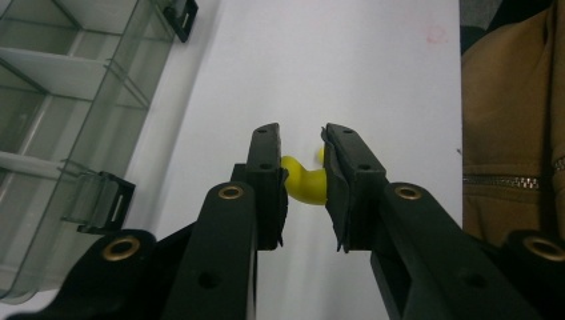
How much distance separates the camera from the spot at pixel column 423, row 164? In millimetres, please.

Depth: 156 mm.

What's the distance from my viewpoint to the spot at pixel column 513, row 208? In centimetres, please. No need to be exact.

Estimated at 17 cm.

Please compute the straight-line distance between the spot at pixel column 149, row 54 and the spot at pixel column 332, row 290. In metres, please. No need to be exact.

roughly 0.15 m

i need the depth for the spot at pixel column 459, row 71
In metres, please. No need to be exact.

Close to 0.17 m.

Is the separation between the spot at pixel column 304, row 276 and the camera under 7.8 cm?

nope

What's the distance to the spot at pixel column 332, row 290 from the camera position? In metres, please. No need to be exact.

Approximately 0.14 m.

